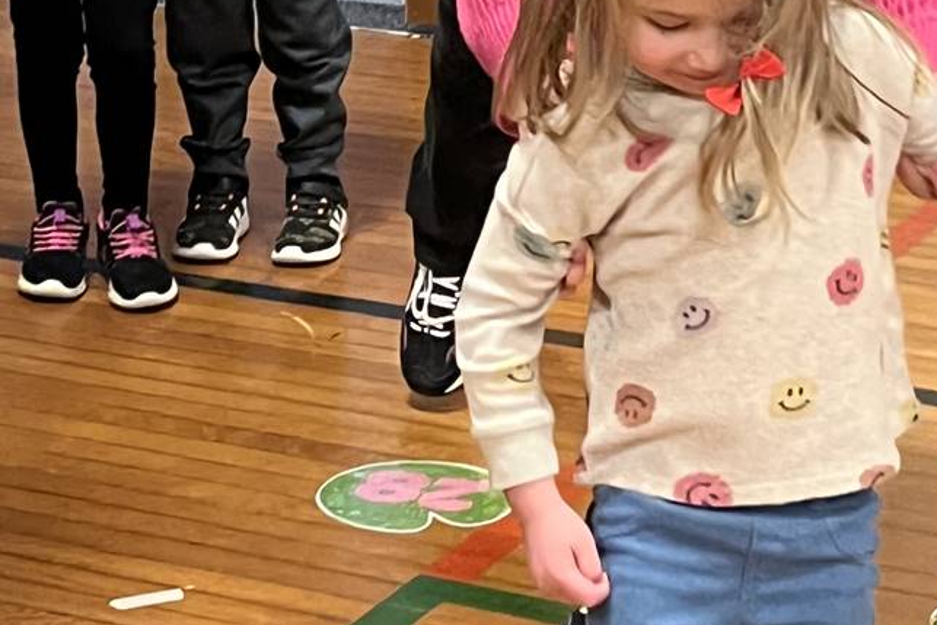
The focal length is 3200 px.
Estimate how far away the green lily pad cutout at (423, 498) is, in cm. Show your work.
Edge pixels: (314, 502), (506, 502)
Actual size: about 21.2 cm
Size in the image = 506 - 314 = 192 px
Distance from the camera = focal length * actual size / size in the image = 3200 * 21.2 / 192 = 353.3 cm
